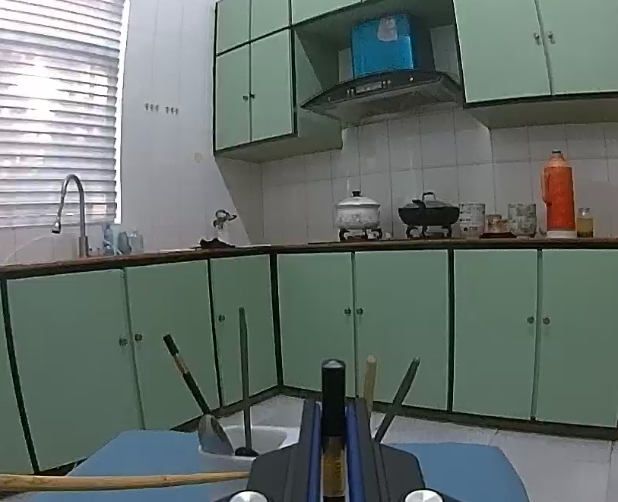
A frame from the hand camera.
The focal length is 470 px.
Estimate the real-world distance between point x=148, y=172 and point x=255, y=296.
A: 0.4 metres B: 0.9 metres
B
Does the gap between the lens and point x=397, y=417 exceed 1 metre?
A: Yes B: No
A
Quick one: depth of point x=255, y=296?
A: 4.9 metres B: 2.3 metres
B
